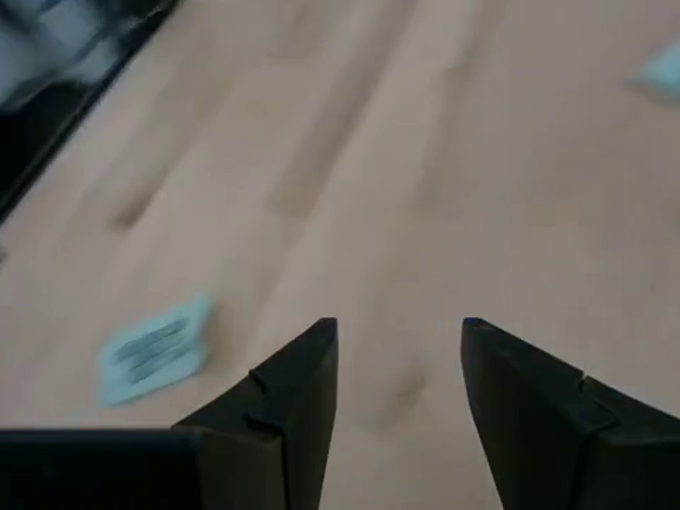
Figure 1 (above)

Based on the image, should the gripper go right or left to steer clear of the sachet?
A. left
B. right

B

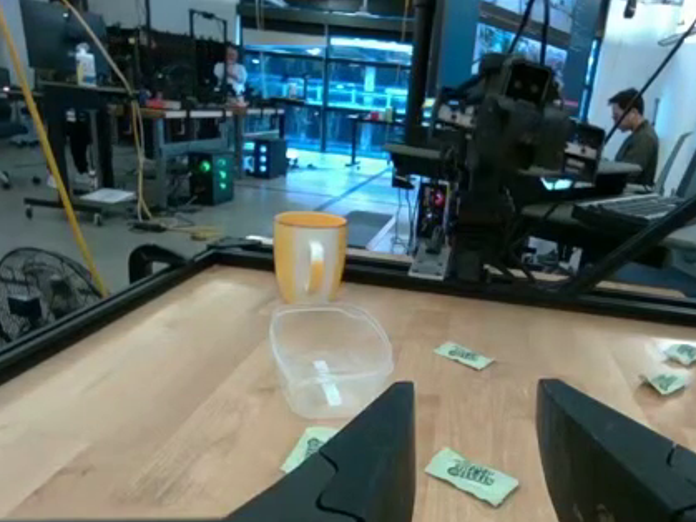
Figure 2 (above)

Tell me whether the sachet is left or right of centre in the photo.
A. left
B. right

B

